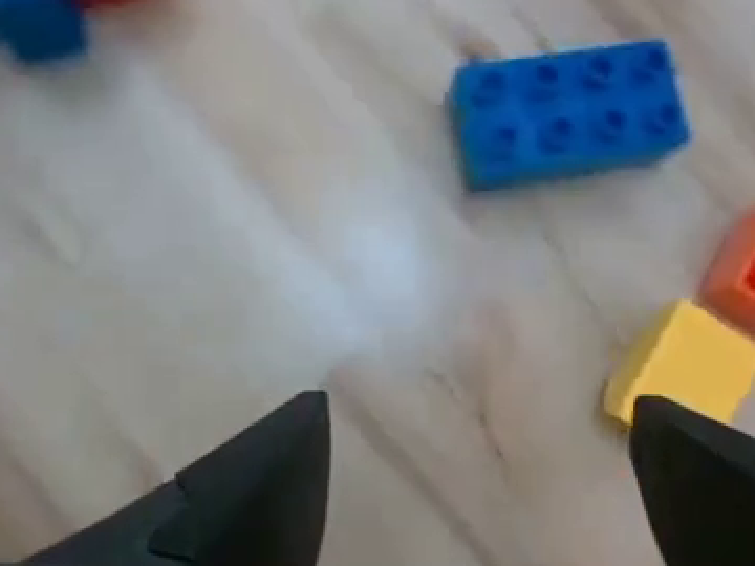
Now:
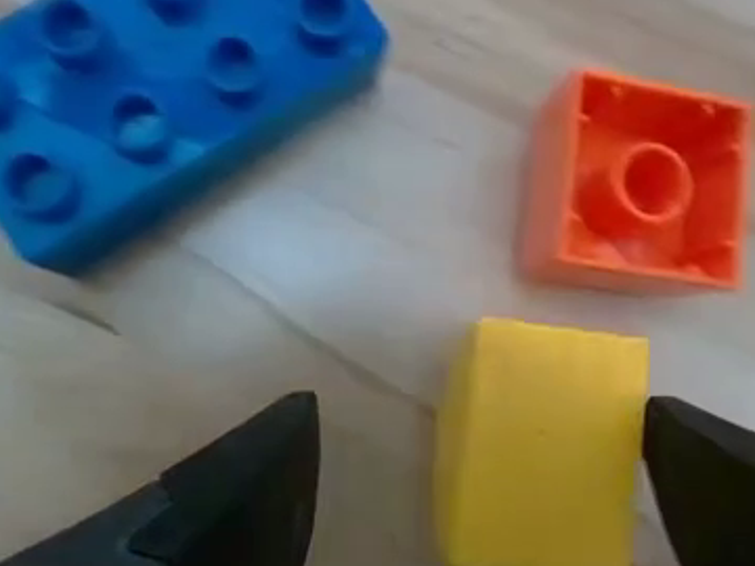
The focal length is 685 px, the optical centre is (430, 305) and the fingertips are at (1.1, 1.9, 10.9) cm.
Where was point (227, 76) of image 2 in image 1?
[608, 127]
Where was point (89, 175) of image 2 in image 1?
[525, 147]
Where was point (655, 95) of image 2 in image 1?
out of view
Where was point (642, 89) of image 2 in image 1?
out of view
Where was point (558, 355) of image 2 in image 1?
[716, 338]
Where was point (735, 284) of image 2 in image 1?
out of view
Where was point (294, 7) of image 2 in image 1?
[654, 109]
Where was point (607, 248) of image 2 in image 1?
out of view
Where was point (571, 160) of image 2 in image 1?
out of view
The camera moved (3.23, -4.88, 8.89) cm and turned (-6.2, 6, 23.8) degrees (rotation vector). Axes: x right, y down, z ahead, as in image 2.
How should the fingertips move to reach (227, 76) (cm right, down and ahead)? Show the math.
Match in image 1: (608, 127)
Lens distortion: small
With the camera's turn undone = (608, 127) rotated by (6.2, -6, -23.8) degrees = (437, 7)
Parallax in x = 437 - 227 = 210 px
Pixels from centre = 437 - 430 = 7 px
Depth = (focal length × move right - pixels from centre × move ahead) / parallax = (685 × 3.23 - 7 × 8.89) / 210 = (2212.55 - 62.23) / 210 = 2150.32 / 210 = 10.2 cm
Right of the camera = (x - centre x) × depth / focal length = (227 - 430) × 10.2 / 685 = -3.0 cm
Down from the camera = (y - centre y) × depth / focal length = (76 - 305) × 10.2 / 685 = -3.4 cm
Offset = (right, down, depth) - fingertips = (-3.0, -3.4, 10.2) - (1.1, 1.9, 10.9) = (-4.1, -5.3, -0.7) cm
Between the fingers? no
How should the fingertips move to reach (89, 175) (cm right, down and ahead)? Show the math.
Match in image 1: (525, 147)
Lens distortion: small
With the camera's turn undone = (525, 147) rotated by (6.2, -6, -23.8) degrees = (367, 58)
Parallax in x = 367 - 89 = 278 px
Pixels from centre = 367 - 430 = -63 px
Depth = (focal length × move right - pixels from centre × move ahead) / parallax = (685 × 3.23 - (-63) × 8.89) / 278 = (2212.55 - (-560.07)) / 278 = 2772.62 / 278 = 10.0 cm
Right of the camera = (x - centre x) × depth / focal length = (89 - 430) × 10.0 / 685 = -5.0 cm
Down from the camera = (y - centre y) × depth / focal length = (175 - 305) × 10.0 / 685 = -1.9 cm
Offset = (right, down, depth) - fingertips = (-5.0, -1.9, 10.0) - (1.1, 1.9, 10.9) = (-6.1, -3.8, -0.9) cm
Between the fingers? no
